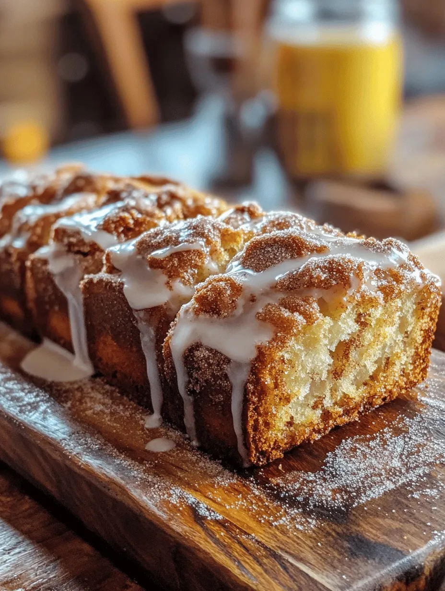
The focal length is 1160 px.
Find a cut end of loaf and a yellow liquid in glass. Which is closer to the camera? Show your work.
Cut end of loaf: pixel (336, 370), depth ≈ 48.3 cm
Yellow liquid in glass: pixel (338, 102), depth ≈ 93.4 cm
Compare the depths: 48.3 < 93.4
Answer: cut end of loaf
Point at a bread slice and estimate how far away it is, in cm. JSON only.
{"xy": [298, 340], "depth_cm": 46.2}
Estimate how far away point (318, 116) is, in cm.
94.6
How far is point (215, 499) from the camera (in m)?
0.448
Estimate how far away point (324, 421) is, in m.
0.486
